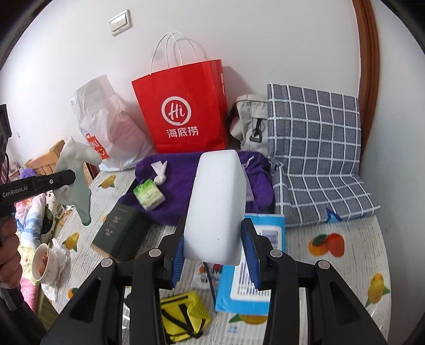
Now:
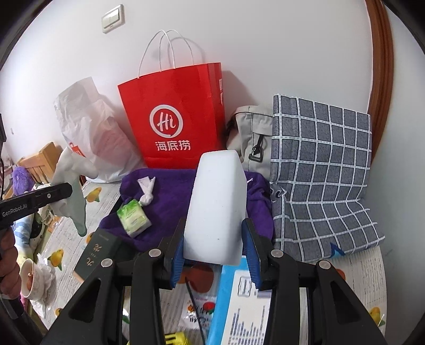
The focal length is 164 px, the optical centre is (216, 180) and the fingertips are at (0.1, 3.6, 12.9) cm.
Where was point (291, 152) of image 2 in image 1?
[285, 130]
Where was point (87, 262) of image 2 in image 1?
[106, 233]
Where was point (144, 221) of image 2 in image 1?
[159, 196]
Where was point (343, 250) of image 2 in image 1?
[338, 214]
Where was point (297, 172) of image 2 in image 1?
[291, 147]
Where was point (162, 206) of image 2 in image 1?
[174, 184]
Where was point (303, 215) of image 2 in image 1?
[299, 185]
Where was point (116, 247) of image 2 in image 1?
[133, 219]
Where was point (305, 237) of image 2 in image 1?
[302, 203]
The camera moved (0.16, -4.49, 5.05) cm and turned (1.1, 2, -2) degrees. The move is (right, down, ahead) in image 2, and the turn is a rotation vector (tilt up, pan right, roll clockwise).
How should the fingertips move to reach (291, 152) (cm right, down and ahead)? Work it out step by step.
In image 1: (285, 130)
Lens distortion: too large to triangulate
Depth ≈ 28.0 cm
Right of the camera ≈ 14.1 cm
Down from the camera ≈ -5.3 cm
Offset = (right, down, depth) − fingertips = (14.1, -5.3, 28.0) − (0.1, 3.6, 12.9) = (14.0, -8.9, 15.1) cm
Between the fingers? no
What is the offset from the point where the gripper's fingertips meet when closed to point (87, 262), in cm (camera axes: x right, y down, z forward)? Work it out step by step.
In image 1: (106, 233)
Lens distortion: too large to triangulate
Depth ≈ 19.6 cm
Right of the camera ≈ -22.9 cm
Down from the camera ≈ 14.7 cm
Offset = (right, down, depth) − fingertips = (-22.9, 14.7, 19.6) − (0.1, 3.6, 12.9) = (-23.0, 11.1, 6.7) cm
Between the fingers? no
